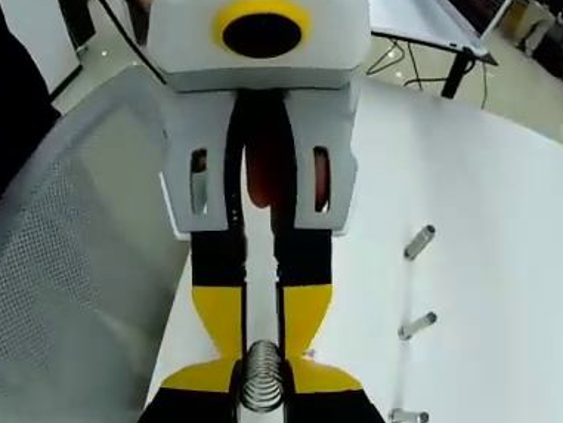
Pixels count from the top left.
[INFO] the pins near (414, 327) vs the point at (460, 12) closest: pins near (414, 327)
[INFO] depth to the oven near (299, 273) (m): can't see any oven
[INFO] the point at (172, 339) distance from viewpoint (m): 0.269
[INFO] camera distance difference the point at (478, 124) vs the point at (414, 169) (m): 0.085
